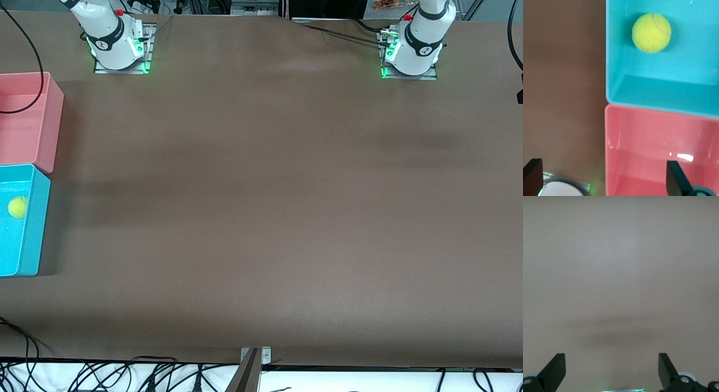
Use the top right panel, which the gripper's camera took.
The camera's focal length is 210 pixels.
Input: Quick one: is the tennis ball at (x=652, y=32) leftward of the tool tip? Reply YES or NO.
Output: NO
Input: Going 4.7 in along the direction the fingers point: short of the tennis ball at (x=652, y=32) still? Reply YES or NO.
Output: YES
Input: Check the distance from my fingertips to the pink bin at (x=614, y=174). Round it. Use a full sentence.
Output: Measured from the fingertips, the pink bin at (x=614, y=174) is 16 in away.
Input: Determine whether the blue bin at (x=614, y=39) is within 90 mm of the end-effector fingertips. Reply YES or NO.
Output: NO
